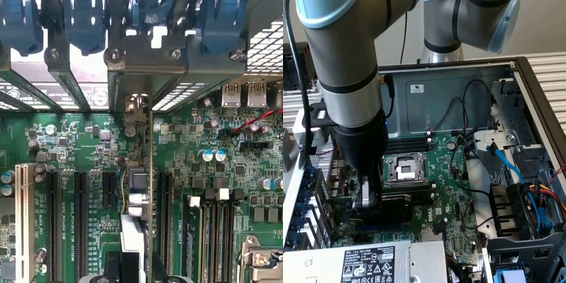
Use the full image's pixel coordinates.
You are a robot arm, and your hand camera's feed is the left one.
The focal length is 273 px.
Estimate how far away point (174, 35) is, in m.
0.089
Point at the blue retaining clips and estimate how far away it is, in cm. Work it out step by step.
Position in the image: (84, 17)
Opposite edges: (65, 23), (103, 20)
Span in pixels = √((103 - 65)² + (23 - 20)²) = 38 px
Real span ≈ 1.1 cm
Distance from the camera = focal length × real span / span in pixels = 273 × 1.1 / 38 = 7.9 cm
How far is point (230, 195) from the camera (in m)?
0.193
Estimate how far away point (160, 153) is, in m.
0.203
